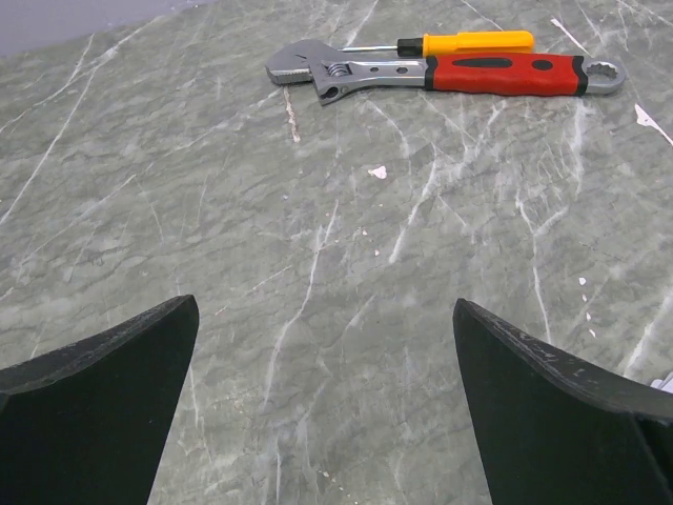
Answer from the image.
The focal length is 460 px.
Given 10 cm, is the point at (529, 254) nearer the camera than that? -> No.
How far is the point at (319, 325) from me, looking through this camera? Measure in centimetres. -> Roughly 24.5 cm from the viewpoint.
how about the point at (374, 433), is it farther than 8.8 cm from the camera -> Yes.
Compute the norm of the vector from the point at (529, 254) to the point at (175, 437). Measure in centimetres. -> Roughly 21.0 cm in a straight line.
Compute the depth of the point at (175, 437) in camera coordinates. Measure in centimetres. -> Looks like 22.3 cm.
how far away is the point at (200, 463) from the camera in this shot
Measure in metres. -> Depth: 0.215 m.
